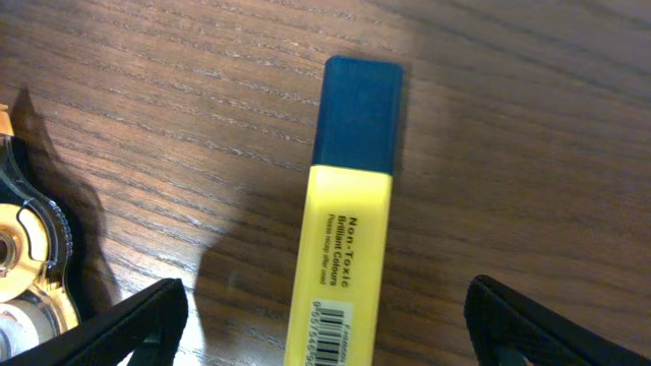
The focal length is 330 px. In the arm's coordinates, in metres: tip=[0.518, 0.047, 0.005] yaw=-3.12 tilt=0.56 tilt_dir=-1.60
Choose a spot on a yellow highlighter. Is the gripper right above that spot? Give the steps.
Yellow highlighter: pixel (333, 315)
Spot straight below the gripper: (321, 302)
Gap right in the image ≈ 0.003 m
Gap up in the image ≈ -0.003 m
Image right, in the arm's axes = (cos(yaw), sin(yaw)) = (cos(-3.12), sin(-3.12)) = (-1.000, -0.022)
Image up, in the arm's axes = (-sin(yaw), cos(yaw)) = (0.022, -1.000)
Move = gap right × image right + gap up × image up = 0.003 × (-1.000, -0.022) + (-0.003) × (0.022, -1.000) = (-0.003, 0.003) m
Target = tip + move = (0.518, 0.047) + (-0.003, 0.003) = (0.515, 0.050) m
Distance to move = √((-0.003)² + 0.003²) = 0.004 m
Lined up (within 0.02 m)? 0.004 < 0.02, so yes
